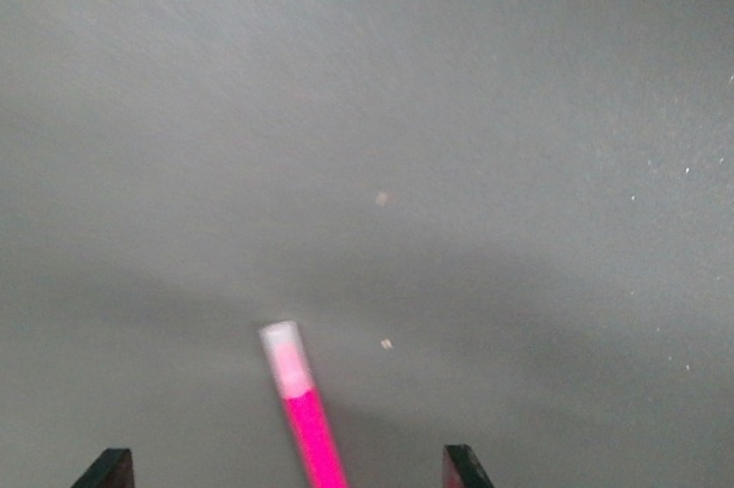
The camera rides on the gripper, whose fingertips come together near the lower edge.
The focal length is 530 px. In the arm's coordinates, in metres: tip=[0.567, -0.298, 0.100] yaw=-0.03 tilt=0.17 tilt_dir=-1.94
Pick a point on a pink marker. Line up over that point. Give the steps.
Pink marker: at (281, 340)
Spot straight below the gripper: (314, 352)
Error right in the picture ≈ -0.016 m
Error up in the picture ≈ 0.009 m
Picture right, in the arm's axes = (cos(yaw), sin(yaw)) = (cos(-0.03), sin(-0.03)) = (1.000, -0.030)
Picture up, in the arm's axes = (-sin(yaw), cos(yaw)) = (0.030, 1.000)
Move = error right × picture right + error up × picture up = -0.016 × (1.000, -0.030) + 0.009 × (0.030, 1.000) = (-0.016, 0.009) m
New position = tip + move = (0.567, -0.298) + (-0.016, 0.009) = (0.551, -0.289) m
Distance to move = √((-0.016)² + 0.009²) = 0.018 m
Lined up before the move (within 0.02 m)? 0.018 < 0.02, so yes
